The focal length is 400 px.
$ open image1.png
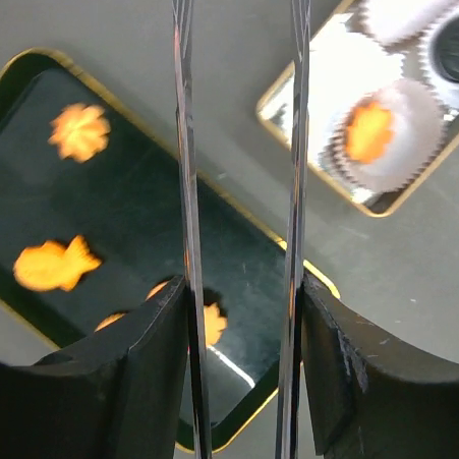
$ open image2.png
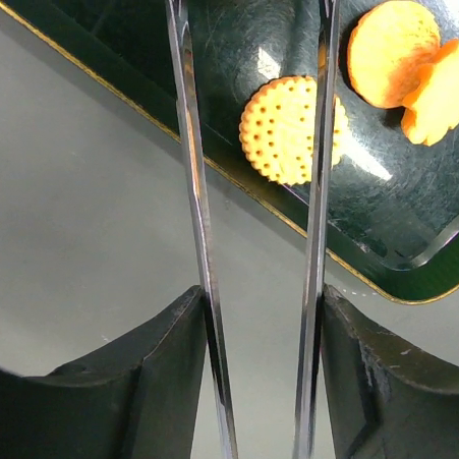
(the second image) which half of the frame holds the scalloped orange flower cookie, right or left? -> right
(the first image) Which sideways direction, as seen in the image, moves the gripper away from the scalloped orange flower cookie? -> right
